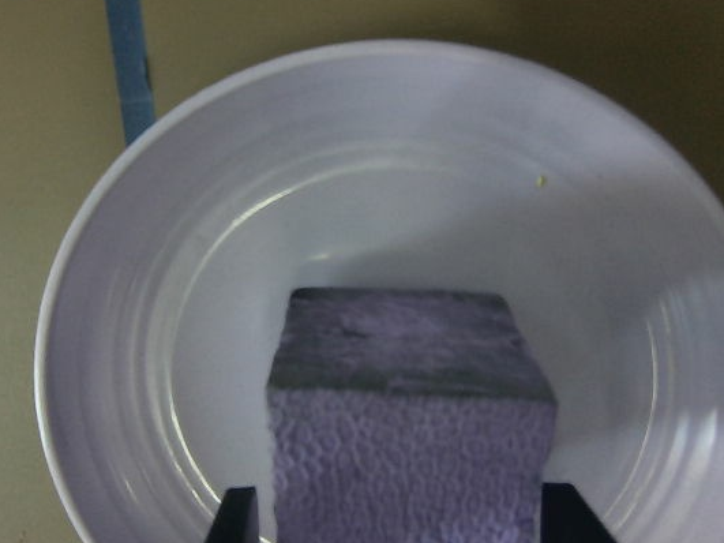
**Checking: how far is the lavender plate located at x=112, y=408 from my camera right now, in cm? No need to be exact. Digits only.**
19

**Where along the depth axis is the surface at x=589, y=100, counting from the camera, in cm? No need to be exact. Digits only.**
15

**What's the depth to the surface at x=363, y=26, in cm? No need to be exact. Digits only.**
17

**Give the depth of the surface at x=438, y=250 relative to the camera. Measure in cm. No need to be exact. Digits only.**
18

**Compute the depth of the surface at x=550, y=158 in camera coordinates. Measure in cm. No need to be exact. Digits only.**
17

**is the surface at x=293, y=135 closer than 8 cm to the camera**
no

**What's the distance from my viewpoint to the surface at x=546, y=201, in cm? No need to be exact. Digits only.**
17

